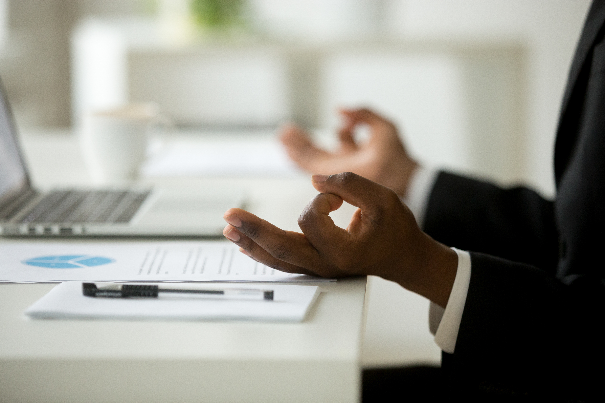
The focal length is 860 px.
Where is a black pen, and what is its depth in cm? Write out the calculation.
Location: (156, 290)
Edges: (81, 288), (272, 295)
Apparent size = sqrt((272 - 81)^2 + (295 - 288)^2) = 191 px
Real size: about 13.3 cm
Depth = focal length * real size / apparent size = 860 * 13.3 / 191 = 59.9 cm
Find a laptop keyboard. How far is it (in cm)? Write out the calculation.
Location: (86, 207)
Edges: (25, 216), (146, 197)
Apparent size = sqrt((146 - 25)^2 + (216 - 197)^2) = 122 px
Real size: about 11.7 cm
Depth = focal length * real size / apparent size = 860 * 11.7 / 122 = 82.5 cm
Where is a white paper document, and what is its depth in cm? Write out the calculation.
Location: (175, 308)
Edges: (25, 310), (316, 298)
Apparent size = sqrt((316 - 25)^2 + (310 - 298)^2) = 291 px
Real size: about 19.6 cm
Depth = focal length * real size / apparent size = 860 * 19.6 / 291 = 57.9 cm
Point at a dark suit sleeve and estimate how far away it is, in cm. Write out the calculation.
Location: (493, 220)
Edges: (429, 200), (557, 241)
Apparent size = sqrt((557 - 429)^2 + (241 - 200)^2) = 134 px
Real size: about 15.6 cm
Depth = focal length * real size / apparent size = 860 * 15.6 / 134 = 100.1 cm
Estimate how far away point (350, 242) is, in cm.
61.7
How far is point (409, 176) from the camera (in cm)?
111.9
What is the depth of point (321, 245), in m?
0.620
